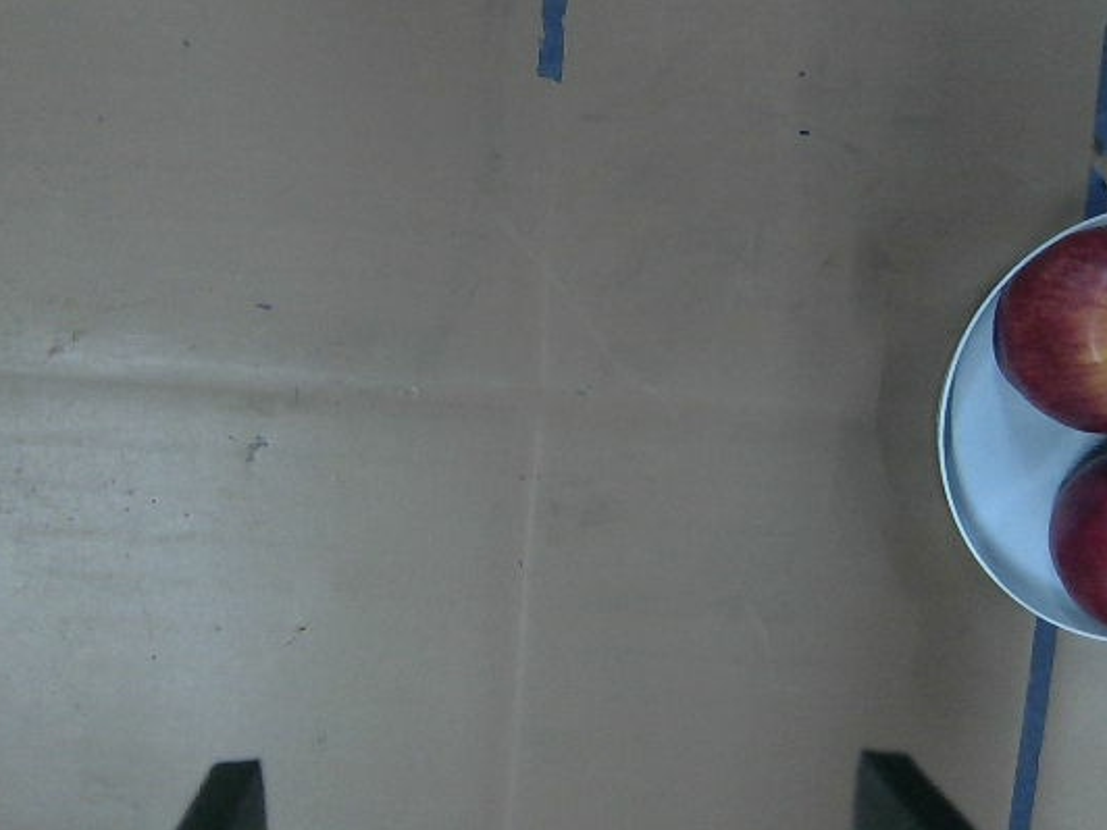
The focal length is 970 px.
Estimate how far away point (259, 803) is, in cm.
14.6
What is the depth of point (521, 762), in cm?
42.8
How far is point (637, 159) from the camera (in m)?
0.40
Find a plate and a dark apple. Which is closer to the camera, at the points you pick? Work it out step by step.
Plate: pixel (1008, 456), depth ~ 40.2 cm
Dark apple: pixel (1072, 306), depth ~ 34.1 cm
Compare the depths: 34.1 < 40.2
Closer to the camera: dark apple
